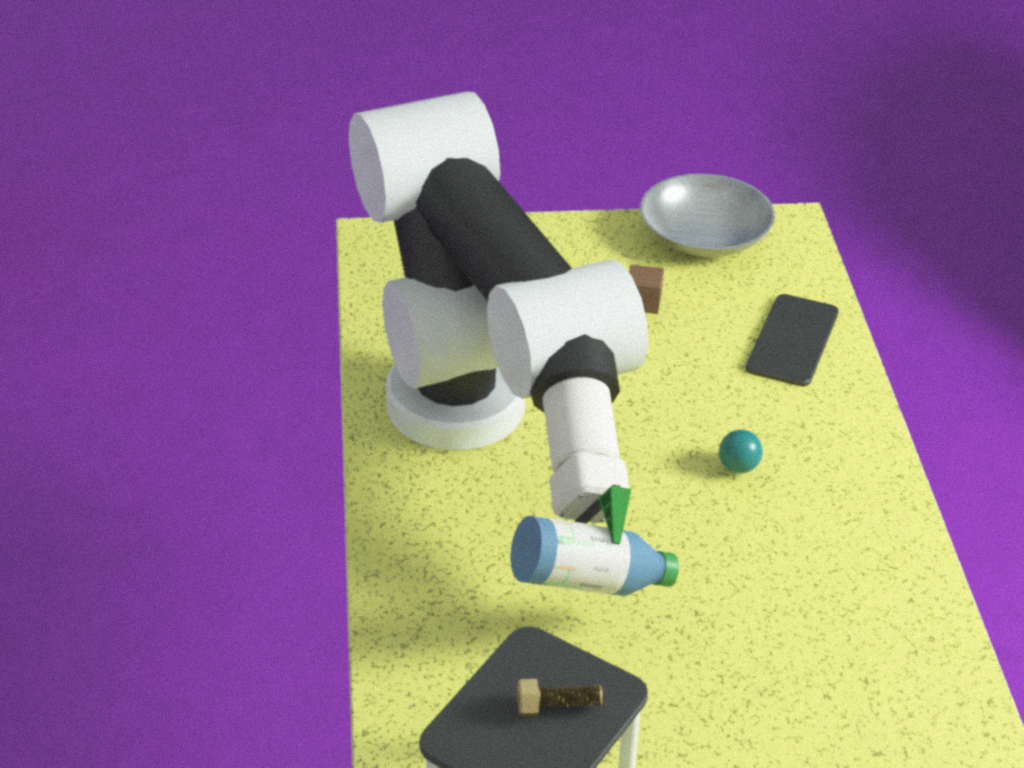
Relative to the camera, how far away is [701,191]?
2.134 m

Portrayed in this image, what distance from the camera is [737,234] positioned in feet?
6.874

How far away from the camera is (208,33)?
13.441ft

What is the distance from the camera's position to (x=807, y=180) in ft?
12.100

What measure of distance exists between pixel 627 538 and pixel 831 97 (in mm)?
2562

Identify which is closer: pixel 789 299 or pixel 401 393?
pixel 401 393

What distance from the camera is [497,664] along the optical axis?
4.650 ft

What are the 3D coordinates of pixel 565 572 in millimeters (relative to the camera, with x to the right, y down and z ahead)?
(44, 155, 1524)

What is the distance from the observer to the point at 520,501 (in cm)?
175.1

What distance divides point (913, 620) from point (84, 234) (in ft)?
7.334

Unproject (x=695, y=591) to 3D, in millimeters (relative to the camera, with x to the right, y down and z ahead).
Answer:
(165, 186, 1665)

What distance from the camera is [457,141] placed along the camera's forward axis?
5.639 feet

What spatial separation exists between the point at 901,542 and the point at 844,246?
185.9 cm

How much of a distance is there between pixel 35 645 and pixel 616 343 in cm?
136.1

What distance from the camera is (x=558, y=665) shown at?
141.8cm

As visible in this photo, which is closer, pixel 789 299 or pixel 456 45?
pixel 789 299

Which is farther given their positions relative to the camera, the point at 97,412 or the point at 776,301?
the point at 97,412
